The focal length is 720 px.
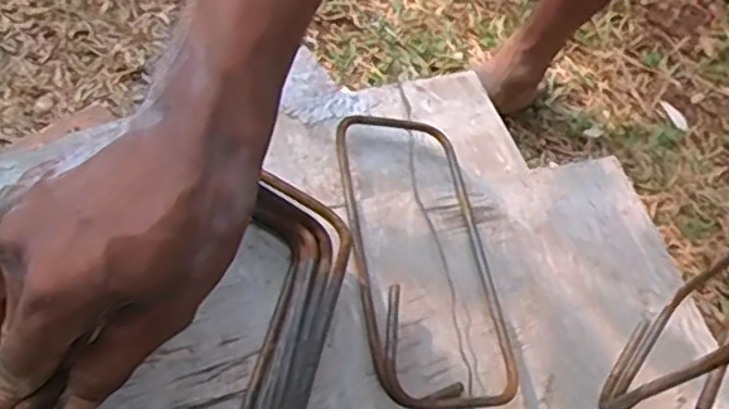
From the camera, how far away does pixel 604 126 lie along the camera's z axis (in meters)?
0.900

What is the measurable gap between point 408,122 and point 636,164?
0.378 m

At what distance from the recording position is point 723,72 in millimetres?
1022

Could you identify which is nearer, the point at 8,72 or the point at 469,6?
the point at 8,72

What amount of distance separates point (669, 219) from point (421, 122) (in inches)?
13.50

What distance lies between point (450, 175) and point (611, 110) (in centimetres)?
38.5

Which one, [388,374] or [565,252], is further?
[565,252]

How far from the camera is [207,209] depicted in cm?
27.6

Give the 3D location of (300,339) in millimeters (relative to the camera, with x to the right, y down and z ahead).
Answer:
(-37, 78, 420)

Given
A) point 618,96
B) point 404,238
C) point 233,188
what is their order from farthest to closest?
point 618,96, point 404,238, point 233,188

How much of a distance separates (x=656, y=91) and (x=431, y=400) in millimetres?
657

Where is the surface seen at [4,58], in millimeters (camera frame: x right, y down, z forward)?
(-408, -166, 823)

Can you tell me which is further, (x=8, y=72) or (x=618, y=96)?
(x=618, y=96)

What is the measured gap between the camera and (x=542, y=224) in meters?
0.641

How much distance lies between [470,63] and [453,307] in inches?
18.34

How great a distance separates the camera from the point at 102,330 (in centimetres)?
27.5

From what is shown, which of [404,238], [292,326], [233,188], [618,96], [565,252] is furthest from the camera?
[618,96]

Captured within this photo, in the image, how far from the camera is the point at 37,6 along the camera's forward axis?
867 mm

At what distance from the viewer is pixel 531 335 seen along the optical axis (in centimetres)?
57.7

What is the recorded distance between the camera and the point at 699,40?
1.046 m

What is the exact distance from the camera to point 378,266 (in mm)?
540

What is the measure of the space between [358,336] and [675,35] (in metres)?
0.771

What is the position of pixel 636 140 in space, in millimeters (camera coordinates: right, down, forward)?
(336, -79, 897)
